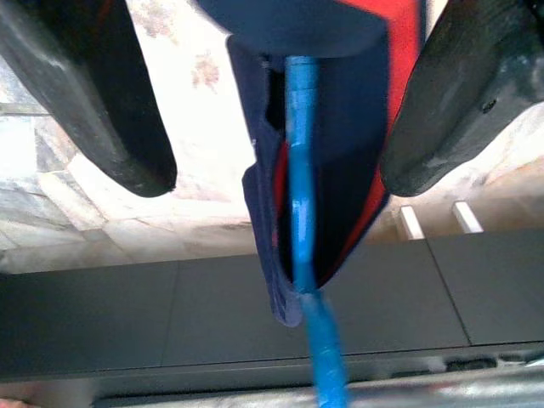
Q1. How far from the camera would you say the point at (303, 233) is? No need to be exact. Spell it out.
A1. One hundred twenty-six millimetres.

Q2. Estimate depth: the point at (524, 148). No need to be exact. Spell it out.
A2. One thousand fifty-two millimetres.

Q3. How far away does the point at (82, 170) sit from the point where this was shot? No need to be exact. Spell it out.
A3. One thousand seventy-four millimetres.

Q4. Please tell me the depth of the point at (208, 155) as seen from the camera. No need to be exact. Spell it out.
A4. One thousand thirty-eight millimetres.

Q5. How far away from the viewer does the point at (43, 130) sit? No need to be exact. Spell it out.
A5. Nine hundred seventy millimetres.

Q6. Let me check the distance from the point at (524, 148) to the point at (208, 155). No need to be exact. Spell it out.
A6. Nine hundred ninety-four millimetres.

Q7. quick check: the point at (115, 144) or the point at (36, 155) closer to cam?
A7. The point at (115, 144).

